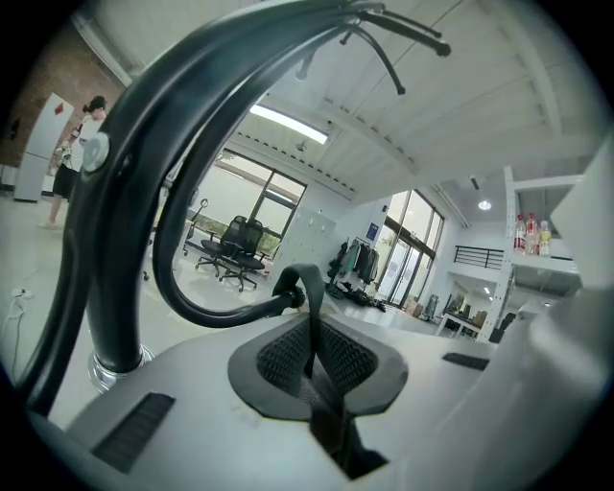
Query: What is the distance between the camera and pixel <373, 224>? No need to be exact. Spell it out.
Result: thirteen feet
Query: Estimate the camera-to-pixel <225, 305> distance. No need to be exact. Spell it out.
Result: five feet
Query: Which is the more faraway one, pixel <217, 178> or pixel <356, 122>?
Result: pixel <217, 178>
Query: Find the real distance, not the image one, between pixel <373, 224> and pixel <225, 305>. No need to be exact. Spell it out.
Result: thirteen feet
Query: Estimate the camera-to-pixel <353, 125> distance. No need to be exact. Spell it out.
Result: five feet
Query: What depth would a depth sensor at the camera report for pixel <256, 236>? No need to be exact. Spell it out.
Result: nine feet
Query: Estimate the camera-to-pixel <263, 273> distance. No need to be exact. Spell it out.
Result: ten feet
